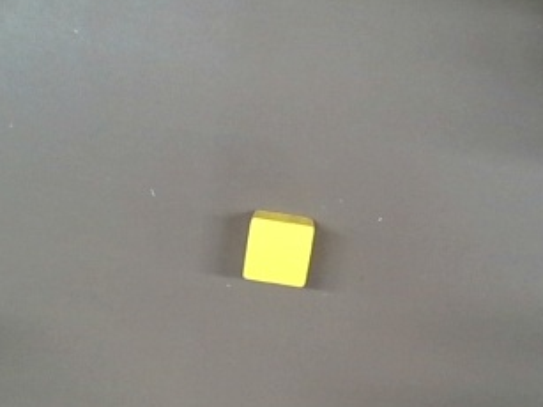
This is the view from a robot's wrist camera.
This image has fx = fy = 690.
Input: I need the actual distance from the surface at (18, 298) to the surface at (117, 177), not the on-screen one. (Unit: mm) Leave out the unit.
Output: 139
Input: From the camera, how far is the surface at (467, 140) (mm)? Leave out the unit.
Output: 558
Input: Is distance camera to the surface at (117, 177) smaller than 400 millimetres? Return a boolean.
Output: False
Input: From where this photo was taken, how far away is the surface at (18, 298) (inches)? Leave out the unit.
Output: 23.2
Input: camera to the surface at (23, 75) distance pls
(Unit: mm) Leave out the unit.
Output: 563
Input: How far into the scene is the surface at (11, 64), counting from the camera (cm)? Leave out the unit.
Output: 56.3
